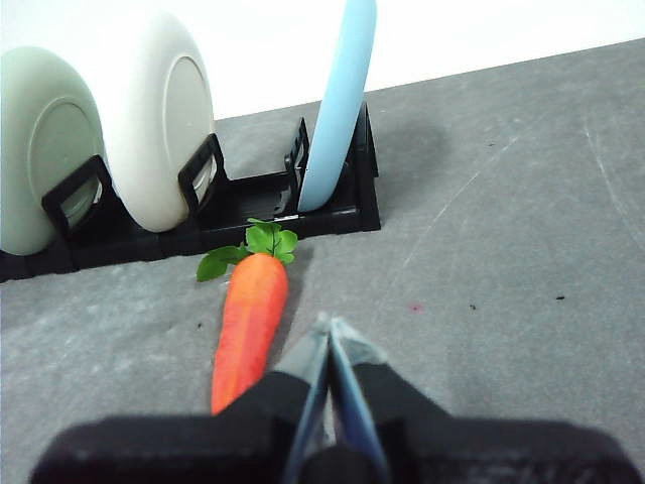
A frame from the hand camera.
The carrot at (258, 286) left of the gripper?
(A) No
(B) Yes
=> B
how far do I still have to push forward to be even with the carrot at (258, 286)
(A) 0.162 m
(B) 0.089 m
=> A
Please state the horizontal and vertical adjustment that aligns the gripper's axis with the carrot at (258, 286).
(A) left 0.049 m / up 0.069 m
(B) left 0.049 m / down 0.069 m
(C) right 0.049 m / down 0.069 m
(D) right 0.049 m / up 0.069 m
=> B
